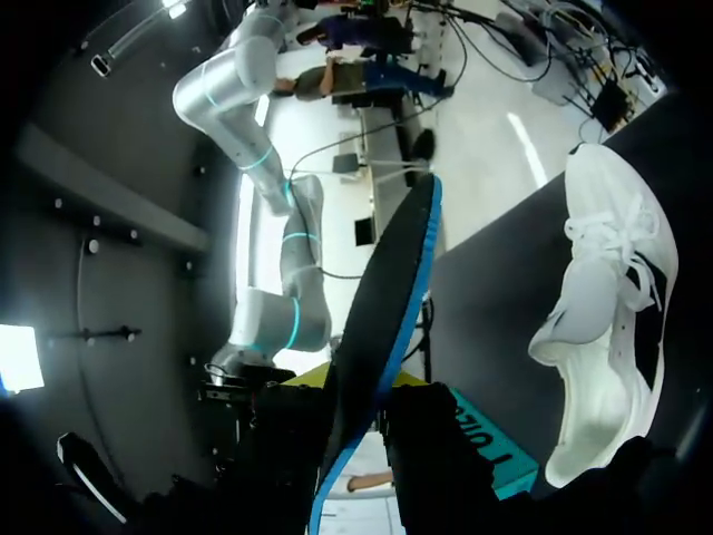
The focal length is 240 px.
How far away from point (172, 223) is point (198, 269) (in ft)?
3.249

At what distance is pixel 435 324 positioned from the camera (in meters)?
0.753

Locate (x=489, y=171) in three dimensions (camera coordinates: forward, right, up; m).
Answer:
(1.466, 1.021, 0.780)

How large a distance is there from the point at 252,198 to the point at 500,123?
317.7 cm

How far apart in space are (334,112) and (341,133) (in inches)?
24.26

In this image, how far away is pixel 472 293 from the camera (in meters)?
0.477

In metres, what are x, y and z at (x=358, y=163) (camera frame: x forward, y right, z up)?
(2.999, 0.032, 1.515)

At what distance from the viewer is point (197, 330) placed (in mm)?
2654

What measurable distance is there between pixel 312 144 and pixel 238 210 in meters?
1.663

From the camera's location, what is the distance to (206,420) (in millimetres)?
2330

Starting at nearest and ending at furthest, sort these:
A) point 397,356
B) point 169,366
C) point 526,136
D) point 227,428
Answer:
point 397,356 < point 526,136 < point 169,366 < point 227,428

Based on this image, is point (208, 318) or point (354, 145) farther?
point (354, 145)

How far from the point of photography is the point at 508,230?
329mm

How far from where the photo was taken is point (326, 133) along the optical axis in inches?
138.04

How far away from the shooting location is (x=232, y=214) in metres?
3.002

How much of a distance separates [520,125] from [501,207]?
624mm

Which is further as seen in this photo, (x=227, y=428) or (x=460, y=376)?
(x=227, y=428)

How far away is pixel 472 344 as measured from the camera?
1.558 feet

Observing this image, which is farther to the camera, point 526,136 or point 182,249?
point 182,249

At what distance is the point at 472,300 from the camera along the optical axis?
0.479 metres

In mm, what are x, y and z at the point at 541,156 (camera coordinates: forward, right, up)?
(869, 1024, 642)

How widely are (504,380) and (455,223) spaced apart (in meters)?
2.137

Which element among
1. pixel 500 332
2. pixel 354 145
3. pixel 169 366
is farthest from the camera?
pixel 354 145
